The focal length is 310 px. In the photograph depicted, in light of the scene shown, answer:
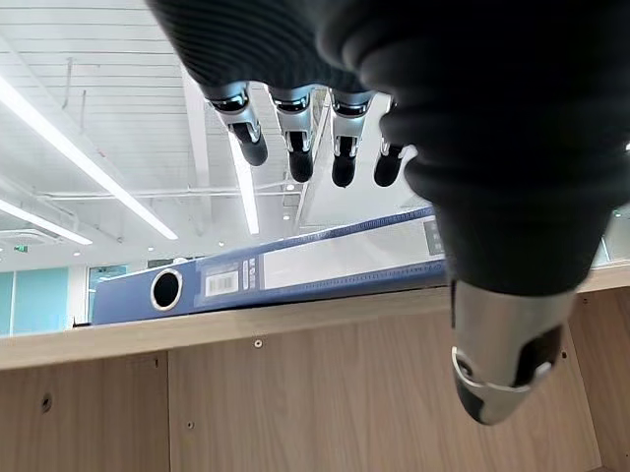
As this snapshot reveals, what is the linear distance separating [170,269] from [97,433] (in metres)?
0.19

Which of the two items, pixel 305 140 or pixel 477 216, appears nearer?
pixel 477 216

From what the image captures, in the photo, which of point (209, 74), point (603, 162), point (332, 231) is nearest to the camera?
point (603, 162)

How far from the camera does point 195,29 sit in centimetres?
6.8

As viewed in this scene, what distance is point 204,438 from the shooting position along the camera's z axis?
46.2 centimetres

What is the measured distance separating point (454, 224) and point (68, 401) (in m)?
0.31

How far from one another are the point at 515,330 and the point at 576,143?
0.04 meters

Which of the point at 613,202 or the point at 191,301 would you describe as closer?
the point at 613,202

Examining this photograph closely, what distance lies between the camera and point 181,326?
0.20 m

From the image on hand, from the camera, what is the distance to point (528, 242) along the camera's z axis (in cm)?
5.9

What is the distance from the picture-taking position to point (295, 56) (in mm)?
76

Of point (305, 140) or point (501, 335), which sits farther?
point (305, 140)

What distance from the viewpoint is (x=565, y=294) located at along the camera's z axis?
2.55 inches

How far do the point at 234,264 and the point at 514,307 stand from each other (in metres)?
0.16

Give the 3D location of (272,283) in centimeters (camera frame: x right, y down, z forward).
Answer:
(-3.0, 1.9, 18.7)

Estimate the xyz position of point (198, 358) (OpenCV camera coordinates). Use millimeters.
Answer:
(-193, 166, 484)

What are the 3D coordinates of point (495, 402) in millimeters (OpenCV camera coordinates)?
(46, 40, 82)

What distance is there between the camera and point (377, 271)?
174mm

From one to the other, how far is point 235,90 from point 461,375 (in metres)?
0.11

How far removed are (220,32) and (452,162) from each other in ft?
0.19

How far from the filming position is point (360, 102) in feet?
0.46

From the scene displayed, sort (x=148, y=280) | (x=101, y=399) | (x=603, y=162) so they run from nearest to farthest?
(x=603, y=162), (x=148, y=280), (x=101, y=399)

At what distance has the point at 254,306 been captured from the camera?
20.0 centimetres
